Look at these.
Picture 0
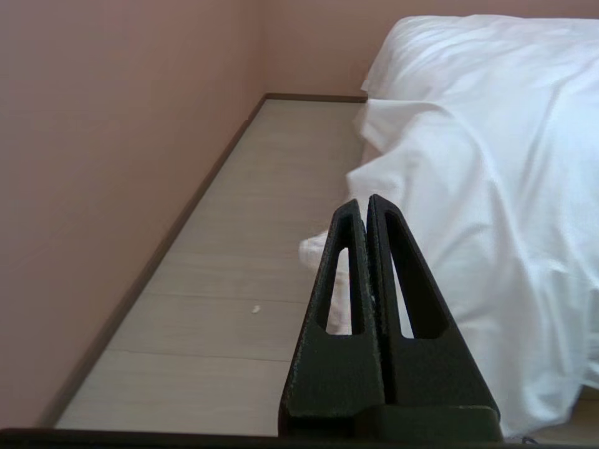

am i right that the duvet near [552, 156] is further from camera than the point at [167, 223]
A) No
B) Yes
A)
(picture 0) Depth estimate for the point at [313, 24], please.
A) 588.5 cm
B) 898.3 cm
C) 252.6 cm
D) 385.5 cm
C)
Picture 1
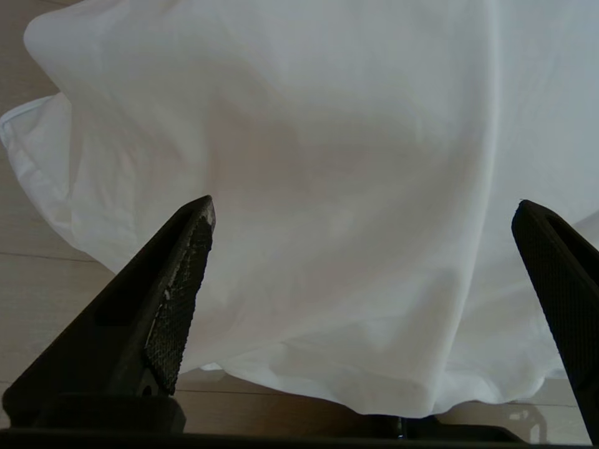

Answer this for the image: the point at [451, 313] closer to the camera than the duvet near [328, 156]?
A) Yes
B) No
B)
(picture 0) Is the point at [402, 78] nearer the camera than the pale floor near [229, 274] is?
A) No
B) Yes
B)
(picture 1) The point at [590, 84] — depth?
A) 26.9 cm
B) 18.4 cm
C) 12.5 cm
C)
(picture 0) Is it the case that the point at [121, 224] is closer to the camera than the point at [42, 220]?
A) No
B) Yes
A)
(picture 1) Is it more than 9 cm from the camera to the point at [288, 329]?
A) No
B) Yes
B)
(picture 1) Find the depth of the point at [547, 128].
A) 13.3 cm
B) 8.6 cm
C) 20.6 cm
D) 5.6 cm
A)
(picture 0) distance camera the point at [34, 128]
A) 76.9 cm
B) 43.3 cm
A)
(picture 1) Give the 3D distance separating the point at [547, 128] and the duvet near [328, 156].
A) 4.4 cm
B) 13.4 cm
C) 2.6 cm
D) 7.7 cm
D)
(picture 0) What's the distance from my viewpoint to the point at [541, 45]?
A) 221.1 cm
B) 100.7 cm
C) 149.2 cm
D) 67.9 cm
B)
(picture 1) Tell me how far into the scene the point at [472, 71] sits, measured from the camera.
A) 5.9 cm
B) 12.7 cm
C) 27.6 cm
B)
